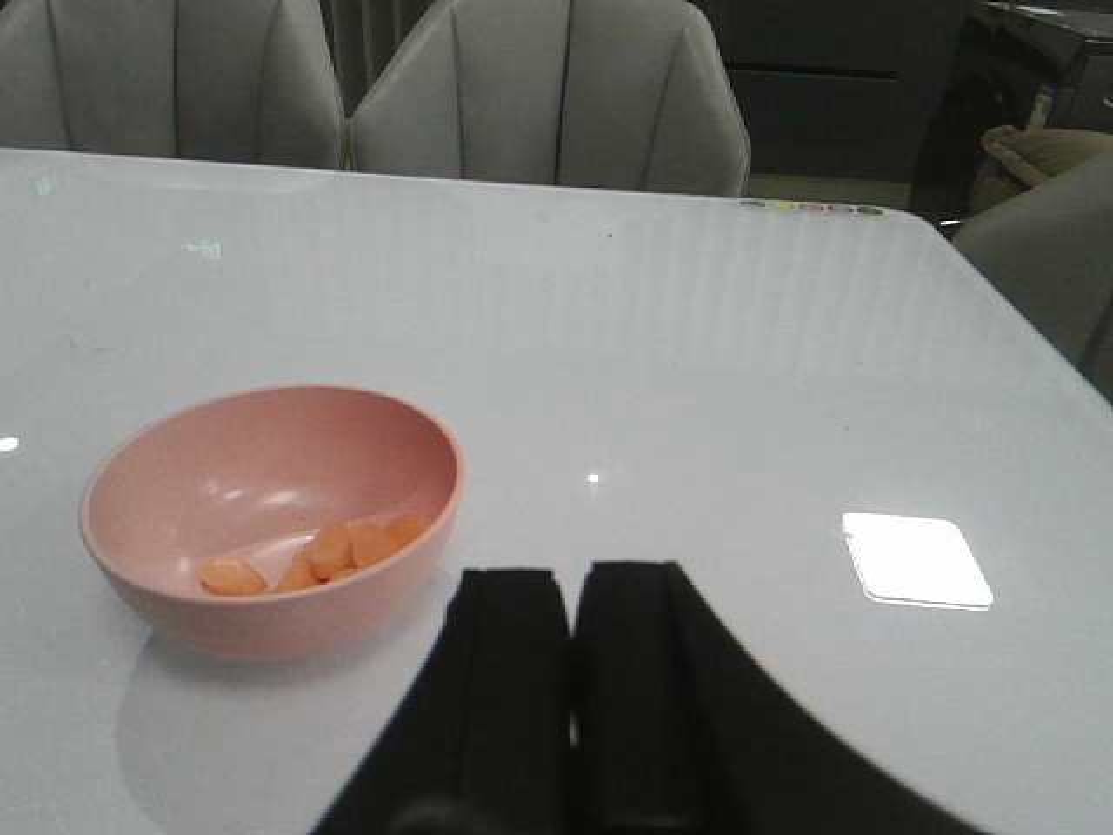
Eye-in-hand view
Question: Judging by the image, how wide do you think the pink bowl is? Roughly is fine. Tell me briefly.
Answer: Width-wise, the pink bowl comes in at 124 mm.

Question: What's the depth to the pink bowl? Roughly is fine. Use a full sentence.
Answer: From the lens, the pink bowl is about 370 mm away.

